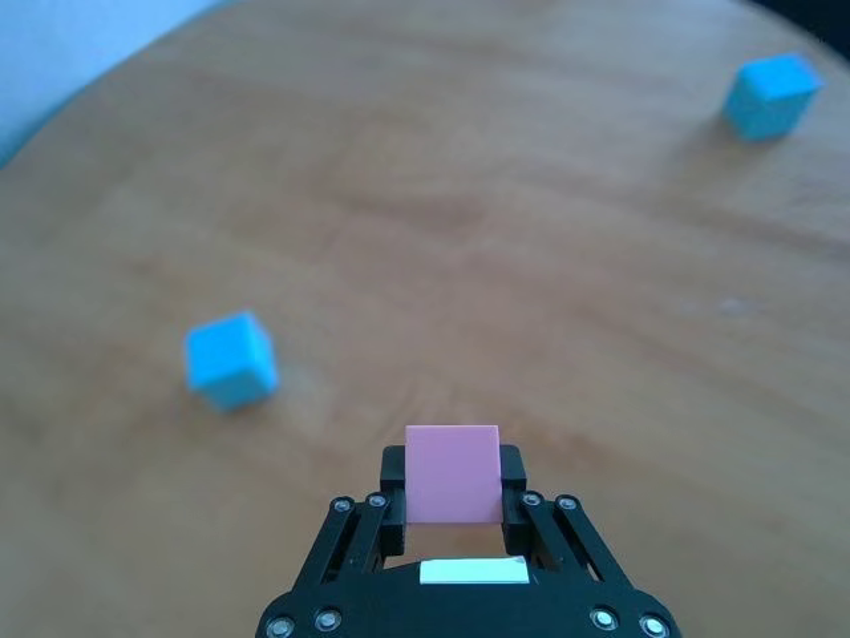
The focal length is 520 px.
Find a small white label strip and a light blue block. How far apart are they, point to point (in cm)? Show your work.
Small white label strip: pixel (509, 570), depth ≈ 10.6 cm
Light blue block: pixel (231, 368), depth ≈ 23.2 cm
Gap across the image ≈ 10.6 cm
Depth gap = 23.2 − 10.6 = 12.6 cm
Total distance = √(gap across the image² + depth gap²) = √(10.6² + 12.6²) = 16.5 cm
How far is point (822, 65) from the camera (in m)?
0.323
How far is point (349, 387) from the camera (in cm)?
25.4
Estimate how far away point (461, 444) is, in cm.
15.9
